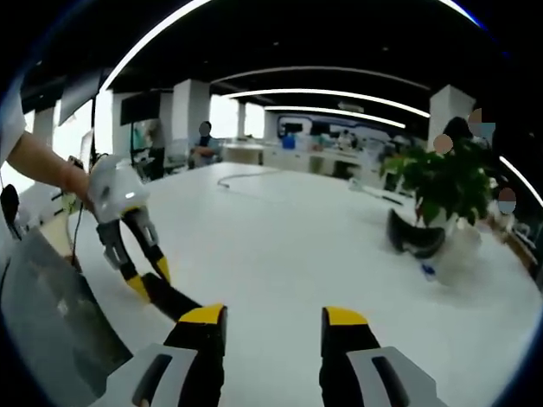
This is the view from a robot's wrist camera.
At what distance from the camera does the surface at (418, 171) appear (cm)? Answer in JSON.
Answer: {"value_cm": 36.5}
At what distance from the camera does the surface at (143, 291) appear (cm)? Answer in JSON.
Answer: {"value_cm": 19.6}
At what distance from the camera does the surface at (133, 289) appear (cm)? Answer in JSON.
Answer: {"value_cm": 21.5}
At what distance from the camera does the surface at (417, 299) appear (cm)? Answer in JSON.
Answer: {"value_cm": 22.0}
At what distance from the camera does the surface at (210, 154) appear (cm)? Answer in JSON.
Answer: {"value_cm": 246.6}
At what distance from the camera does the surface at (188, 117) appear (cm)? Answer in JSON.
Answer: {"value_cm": 331.7}
